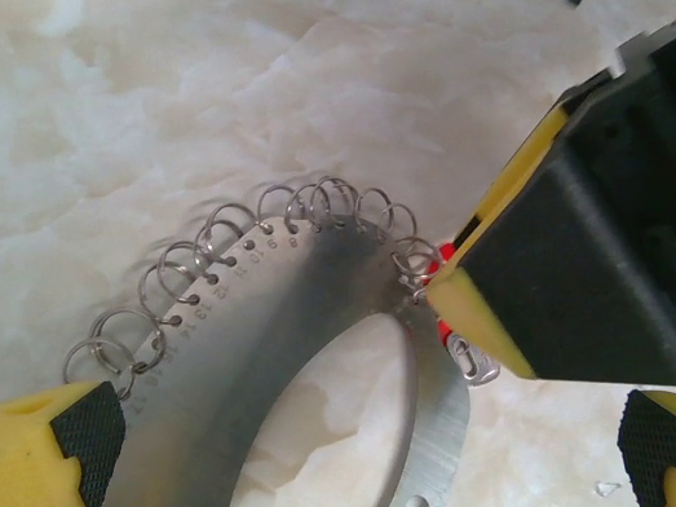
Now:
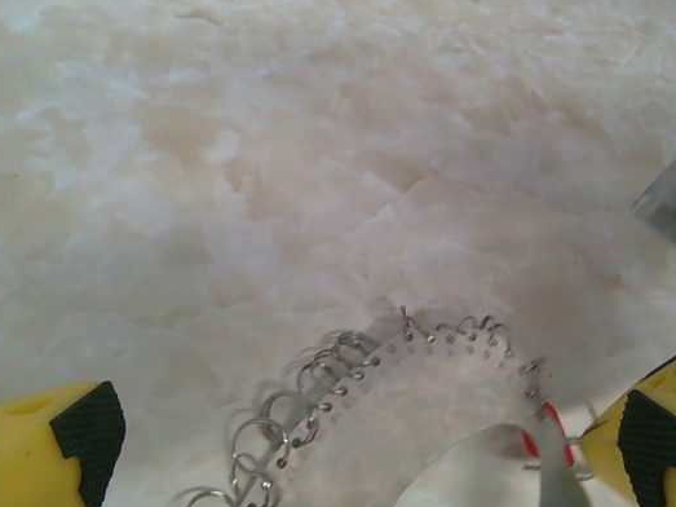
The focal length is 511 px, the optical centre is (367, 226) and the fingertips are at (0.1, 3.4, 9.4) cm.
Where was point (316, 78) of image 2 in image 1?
out of view
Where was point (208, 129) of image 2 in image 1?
out of view
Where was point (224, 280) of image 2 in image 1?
[93, 167]
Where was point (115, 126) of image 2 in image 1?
out of view
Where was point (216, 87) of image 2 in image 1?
out of view
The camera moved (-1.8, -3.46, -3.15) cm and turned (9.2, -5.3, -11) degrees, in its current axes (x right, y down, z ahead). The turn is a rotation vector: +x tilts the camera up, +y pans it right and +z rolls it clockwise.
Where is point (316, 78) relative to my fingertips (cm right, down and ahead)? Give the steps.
Same point in image 1: out of view, so can't triangulate
Depth by eye ~ 32.8 cm
Right of the camera = (x - centre x) * depth / focal length = (316 - 367) * 32.8 / 511 = -3.3 cm
Down from the camera = (y - centre y) * depth / focal length = (78 - 226) * 32.8 / 511 = -9.5 cm
Offset = (right, down, depth) - fingertips = (-3.3, -9.5, 32.8) - (0.1, 3.4, 9.4) = (-3.4, -12.9, 23.4) cm
Between the fingers? no
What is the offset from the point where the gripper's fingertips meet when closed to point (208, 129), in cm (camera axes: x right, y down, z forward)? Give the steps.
Same point in image 1: out of view, so can't triangulate
Depth by eye ~ 28.5 cm
Right of the camera = (x - centre x) * depth / focal length = (208 - 367) * 28.5 / 511 = -8.9 cm
Down from the camera = (y - centre y) * depth / focal length = (129 - 226) * 28.5 / 511 = -5.4 cm
Offset = (right, down, depth) - fingertips = (-8.9, -5.4, 28.5) - (0.1, 3.4, 9.4) = (-9.0, -8.8, 19.1) cm
Between the fingers? no
